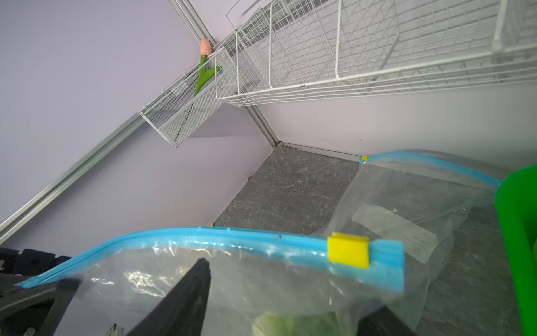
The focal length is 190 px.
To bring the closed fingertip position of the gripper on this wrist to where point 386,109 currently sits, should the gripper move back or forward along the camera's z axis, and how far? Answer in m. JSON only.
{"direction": "forward", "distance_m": 0.282}

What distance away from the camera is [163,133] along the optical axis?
453 mm

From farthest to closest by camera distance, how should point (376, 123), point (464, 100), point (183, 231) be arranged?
point (376, 123) > point (464, 100) > point (183, 231)

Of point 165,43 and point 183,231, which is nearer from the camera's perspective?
point 183,231

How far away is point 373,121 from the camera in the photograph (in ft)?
1.367

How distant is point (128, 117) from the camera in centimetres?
53.1

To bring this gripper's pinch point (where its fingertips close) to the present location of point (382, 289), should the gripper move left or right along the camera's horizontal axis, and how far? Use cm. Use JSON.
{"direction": "right", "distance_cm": 4.6}

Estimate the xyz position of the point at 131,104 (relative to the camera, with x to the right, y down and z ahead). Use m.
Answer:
(-0.392, -0.154, 0.530)

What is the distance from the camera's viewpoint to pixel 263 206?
23.24 inches

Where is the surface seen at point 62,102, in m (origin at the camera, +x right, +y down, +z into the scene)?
(-0.504, -0.136, 0.456)

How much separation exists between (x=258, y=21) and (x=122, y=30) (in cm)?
39.0

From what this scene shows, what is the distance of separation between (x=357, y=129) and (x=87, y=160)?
27.37 inches

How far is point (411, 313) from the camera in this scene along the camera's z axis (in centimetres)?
27.1

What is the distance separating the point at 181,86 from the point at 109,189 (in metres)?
0.339

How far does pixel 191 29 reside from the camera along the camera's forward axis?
580 millimetres

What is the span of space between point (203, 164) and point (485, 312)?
693mm

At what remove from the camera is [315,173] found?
1.831ft

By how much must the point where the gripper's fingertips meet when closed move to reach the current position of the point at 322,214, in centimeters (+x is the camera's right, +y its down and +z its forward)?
(12.7, 6.6, 36.1)

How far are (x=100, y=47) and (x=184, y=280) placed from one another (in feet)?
2.139

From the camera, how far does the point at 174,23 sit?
22.21 inches

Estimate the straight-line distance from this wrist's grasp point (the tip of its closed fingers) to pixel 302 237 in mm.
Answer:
24

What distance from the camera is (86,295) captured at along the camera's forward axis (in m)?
0.173

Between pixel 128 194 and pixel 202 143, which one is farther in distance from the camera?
pixel 202 143

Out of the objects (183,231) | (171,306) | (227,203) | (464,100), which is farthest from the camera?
(227,203)

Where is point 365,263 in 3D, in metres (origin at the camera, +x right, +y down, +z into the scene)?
(0.041, 0.041, 0.082)

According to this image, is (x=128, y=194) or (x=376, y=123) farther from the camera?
(x=128, y=194)

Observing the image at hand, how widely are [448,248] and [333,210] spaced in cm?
19.9
